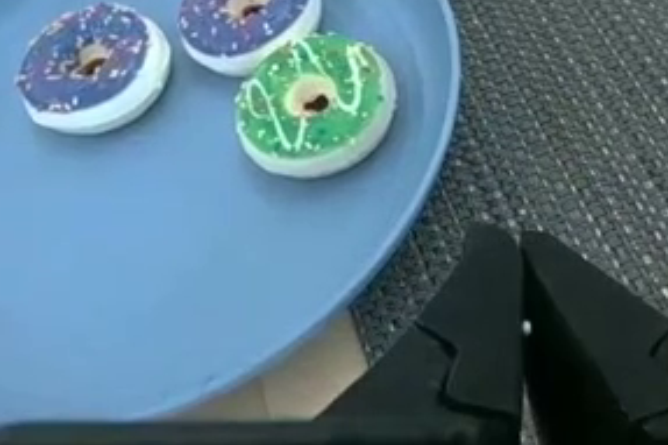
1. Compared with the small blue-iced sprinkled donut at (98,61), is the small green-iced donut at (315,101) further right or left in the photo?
right
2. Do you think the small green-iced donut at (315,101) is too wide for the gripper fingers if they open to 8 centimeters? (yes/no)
No.
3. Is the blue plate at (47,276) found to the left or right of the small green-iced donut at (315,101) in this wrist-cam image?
left
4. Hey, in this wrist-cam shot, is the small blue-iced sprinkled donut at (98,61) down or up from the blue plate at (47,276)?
up
